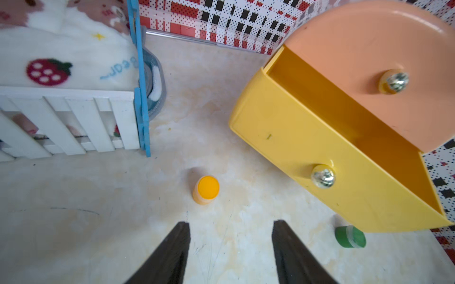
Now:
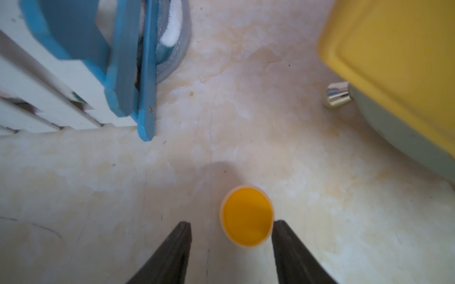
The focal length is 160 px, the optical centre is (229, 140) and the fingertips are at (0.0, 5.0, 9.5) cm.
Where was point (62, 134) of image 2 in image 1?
[87, 155]
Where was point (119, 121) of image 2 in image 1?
[130, 146]
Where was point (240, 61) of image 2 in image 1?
[197, 110]
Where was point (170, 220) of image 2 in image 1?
[165, 199]
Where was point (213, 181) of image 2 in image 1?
[186, 177]
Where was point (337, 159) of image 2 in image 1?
[249, 162]
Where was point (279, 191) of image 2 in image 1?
[221, 179]
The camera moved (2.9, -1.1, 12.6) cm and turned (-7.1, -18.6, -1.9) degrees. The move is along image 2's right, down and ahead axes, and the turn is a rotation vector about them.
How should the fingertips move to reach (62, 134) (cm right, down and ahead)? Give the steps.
Match in image 1: (87, 155)
Lens distortion: small
With the camera's turn undone = (87, 155) rotated by (7.1, 18.6, 1.9) degrees = (161, 131)
Parallax in x = 161 - 62 = 99 px
Pixels from centre = 161 - 229 = -68 px
Depth = (focal length · move right - pixels from centre · move ahead) / parallax = (160 · 2.9 - (-68) · 12.6) / 99 = (464 - (-856.8)) / 99 = 1320.8 / 99 = 13.3 cm
Right of the camera = (x - centre x) · depth / focal length = (62 - 229) · 13.3 / 160 = -13.9 cm
Down from the camera = (y - centre y) · depth / focal length = (134 - 140) · 13.3 / 160 = -0.5 cm
Offset = (right, down, depth) - fingertips = (-13.9, -0.5, 13.3) - (0.0, 5.0, 9.5) = (-13.9, -5.5, 3.8) cm
Between the fingers? no
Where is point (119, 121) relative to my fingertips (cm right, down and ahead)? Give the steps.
Match in image 1: (130, 146)
Lens distortion: small
With the camera's turn undone = (130, 146) rotated by (7.1, 18.6, 1.9) degrees = (192, 124)
Parallax in x = 192 - 119 = 73 px
Pixels from centre = 192 - 229 = -37 px
Depth = (focal length · move right - pixels from centre · move ahead) / parallax = (160 · 2.9 - (-37) · 12.6) / 73 = (464 - (-466.2)) / 73 = 930.2 / 73 = 12.7 cm
Right of the camera = (x - centre x) · depth / focal length = (119 - 229) · 12.7 / 160 = -8.7 cm
Down from the camera = (y - centre y) · depth / focal length = (121 - 140) · 12.7 / 160 = -1.5 cm
Offset = (right, down, depth) - fingertips = (-8.7, -1.5, 12.7) - (0.0, 5.0, 9.5) = (-8.7, -6.5, 3.2) cm
Between the fingers? no
